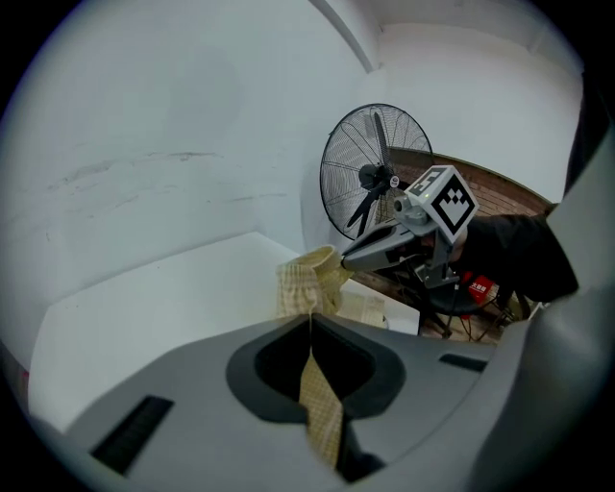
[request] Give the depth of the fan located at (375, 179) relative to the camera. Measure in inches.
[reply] about 28.2 in
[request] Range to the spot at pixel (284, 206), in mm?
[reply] about 695 mm
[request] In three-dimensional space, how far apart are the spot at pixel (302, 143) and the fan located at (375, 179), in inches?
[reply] about 17.0 in
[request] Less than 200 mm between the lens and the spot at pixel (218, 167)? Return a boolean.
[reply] false
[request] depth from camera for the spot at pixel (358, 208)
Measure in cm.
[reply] about 78.5 cm
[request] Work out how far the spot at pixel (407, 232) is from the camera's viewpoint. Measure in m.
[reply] about 0.170 m
